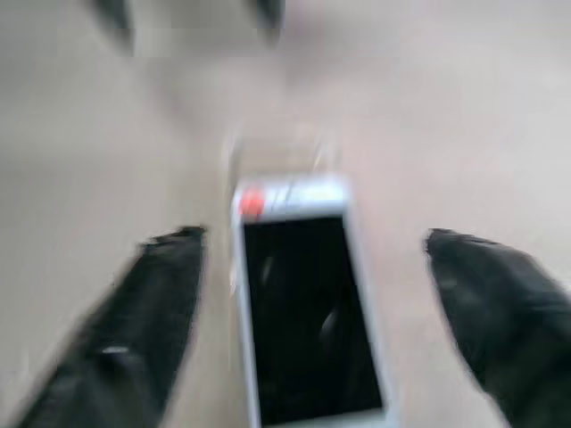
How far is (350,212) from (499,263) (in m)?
0.116

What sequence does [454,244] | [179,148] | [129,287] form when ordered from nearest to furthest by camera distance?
[129,287] < [454,244] < [179,148]

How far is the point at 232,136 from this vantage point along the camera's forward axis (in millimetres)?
201

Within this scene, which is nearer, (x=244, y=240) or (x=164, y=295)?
(x=164, y=295)

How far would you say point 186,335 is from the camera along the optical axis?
0.079m

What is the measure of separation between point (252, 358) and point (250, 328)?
0.012 m

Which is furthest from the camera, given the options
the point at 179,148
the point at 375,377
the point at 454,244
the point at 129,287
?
the point at 179,148

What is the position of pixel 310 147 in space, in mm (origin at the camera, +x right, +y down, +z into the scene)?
(17, -38, 203)

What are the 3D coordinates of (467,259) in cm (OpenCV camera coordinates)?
(4.2, 1.1, 7.9)

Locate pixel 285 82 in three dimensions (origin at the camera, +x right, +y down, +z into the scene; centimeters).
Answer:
(0.3, -8.1, 21.8)

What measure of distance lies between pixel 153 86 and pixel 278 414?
185 millimetres

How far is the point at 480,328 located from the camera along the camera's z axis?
0.238ft

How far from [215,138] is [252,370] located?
0.124m

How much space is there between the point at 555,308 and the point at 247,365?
11.8 cm

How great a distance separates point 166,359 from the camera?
68mm

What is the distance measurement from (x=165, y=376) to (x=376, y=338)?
11.6 centimetres

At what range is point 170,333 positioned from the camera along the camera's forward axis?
7.0 centimetres

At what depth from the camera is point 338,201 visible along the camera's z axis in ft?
0.613

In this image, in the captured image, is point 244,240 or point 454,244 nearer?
point 454,244

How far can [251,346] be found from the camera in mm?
151

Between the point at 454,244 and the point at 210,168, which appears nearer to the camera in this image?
the point at 454,244

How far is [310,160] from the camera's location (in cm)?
19.9

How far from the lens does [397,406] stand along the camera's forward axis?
0.148 meters
